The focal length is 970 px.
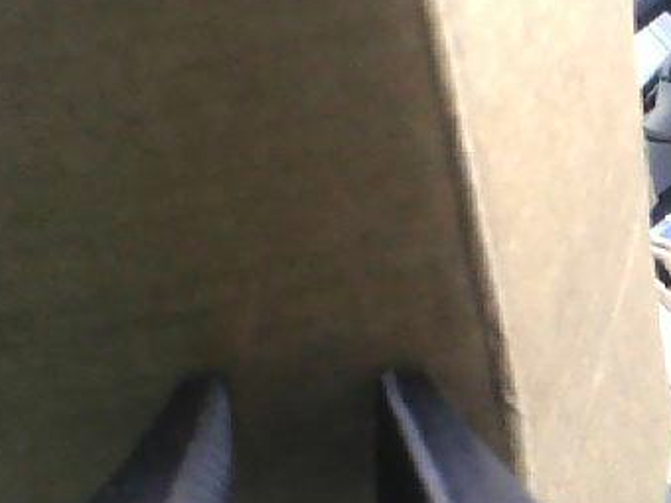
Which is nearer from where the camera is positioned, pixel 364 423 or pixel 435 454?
pixel 435 454

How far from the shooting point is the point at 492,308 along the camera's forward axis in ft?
0.371

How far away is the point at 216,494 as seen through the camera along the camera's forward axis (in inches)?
4.01

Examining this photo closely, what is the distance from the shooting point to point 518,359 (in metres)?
0.123

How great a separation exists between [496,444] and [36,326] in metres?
0.058

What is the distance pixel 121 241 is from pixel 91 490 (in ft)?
0.128

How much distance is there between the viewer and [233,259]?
0.368 feet

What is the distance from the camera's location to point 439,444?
9.8 cm

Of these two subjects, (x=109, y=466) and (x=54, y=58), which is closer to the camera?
(x=54, y=58)

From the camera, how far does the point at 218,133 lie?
0.343 feet

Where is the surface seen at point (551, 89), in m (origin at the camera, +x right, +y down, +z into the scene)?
(0.032, -0.024, 0.144)

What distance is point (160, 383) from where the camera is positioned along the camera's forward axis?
12.2cm

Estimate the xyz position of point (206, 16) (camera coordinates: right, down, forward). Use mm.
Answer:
(-13, -24, 98)

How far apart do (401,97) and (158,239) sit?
0.033 metres

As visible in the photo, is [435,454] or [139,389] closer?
[435,454]

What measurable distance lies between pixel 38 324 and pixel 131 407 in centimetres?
1.6

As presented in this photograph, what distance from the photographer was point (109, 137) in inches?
4.17

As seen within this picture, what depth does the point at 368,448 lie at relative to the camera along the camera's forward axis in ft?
0.406

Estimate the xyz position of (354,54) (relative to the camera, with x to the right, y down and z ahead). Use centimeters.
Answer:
(0.2, -2.0, 9.9)

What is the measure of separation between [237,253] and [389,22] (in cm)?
3.2

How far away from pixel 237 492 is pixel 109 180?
0.150 feet
